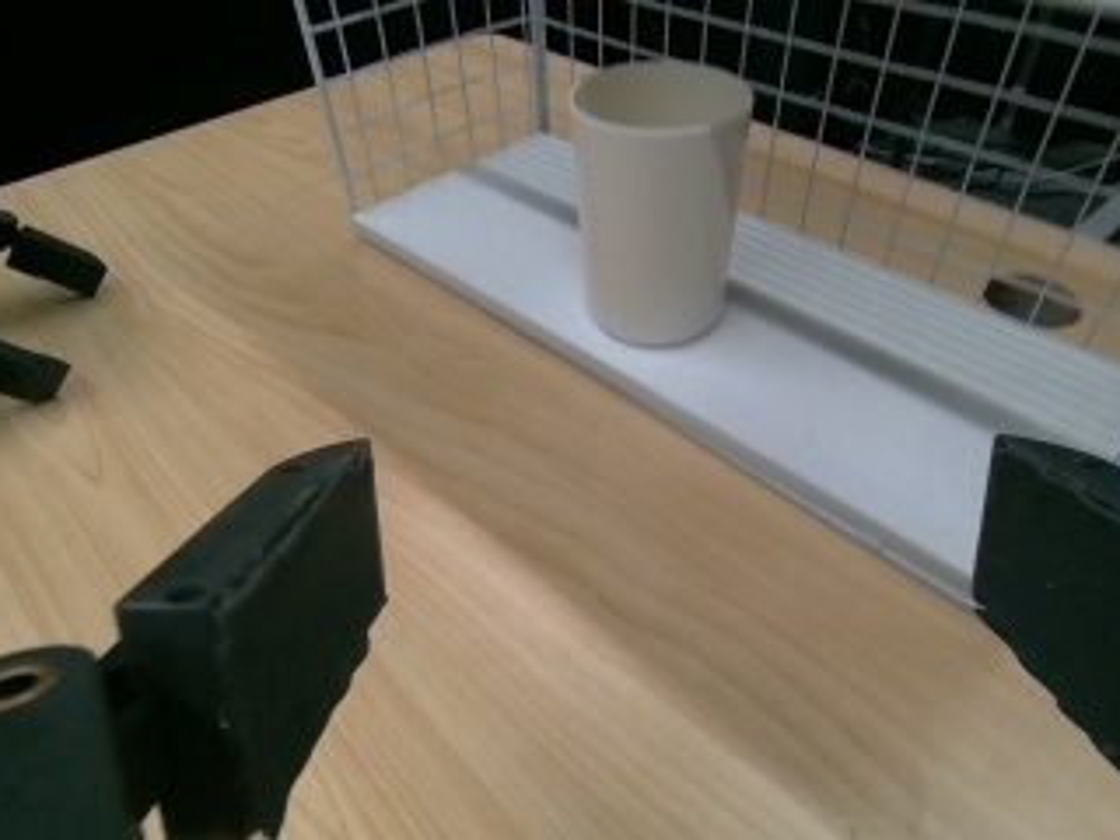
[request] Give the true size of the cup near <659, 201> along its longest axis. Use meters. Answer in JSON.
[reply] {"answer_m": 0.119}
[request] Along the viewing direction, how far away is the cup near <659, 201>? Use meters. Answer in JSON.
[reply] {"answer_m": 0.292}
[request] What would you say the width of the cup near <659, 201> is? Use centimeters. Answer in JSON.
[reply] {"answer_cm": 6.4}
